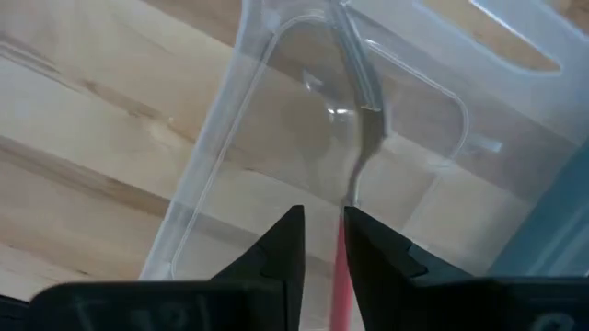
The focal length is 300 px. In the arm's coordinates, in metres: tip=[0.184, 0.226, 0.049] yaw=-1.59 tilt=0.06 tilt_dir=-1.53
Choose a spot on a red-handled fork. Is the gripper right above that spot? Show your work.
Red-handled fork: at (354, 175)
Spot straight below the gripper: (312, 161)
Offset right in the image ≈ 0.024 m
Offset up in the image ≈ -0.009 m
Image right, in the arm's axes = (cos(yaw), sin(yaw)) = (cos(-1.59), sin(-1.59)) = (-0.019, -1.000)
Image up, in the arm's axes = (-sin(yaw), cos(yaw)) = (1.000, -0.019)
Move = offset right × image right + offset up × image up = 0.024 × (-0.019, -1.000) + (-0.009) × (1.000, -0.019) = (-0.009, -0.024) m
New position = tip + move = (0.184, 0.226) + (-0.009, -0.024) = (0.175, 0.202) m
Distance to move = √((-0.009)² + (-0.024)²) = 0.026 m
Lined up (within 0.02 m)? 0.026 ≥ 0.02, so no
